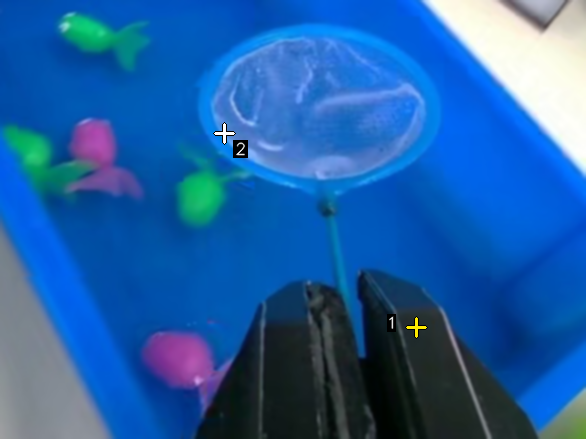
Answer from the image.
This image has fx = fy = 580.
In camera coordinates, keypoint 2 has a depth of 182mm.
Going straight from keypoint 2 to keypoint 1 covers 123mm.
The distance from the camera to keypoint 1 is 71mm.
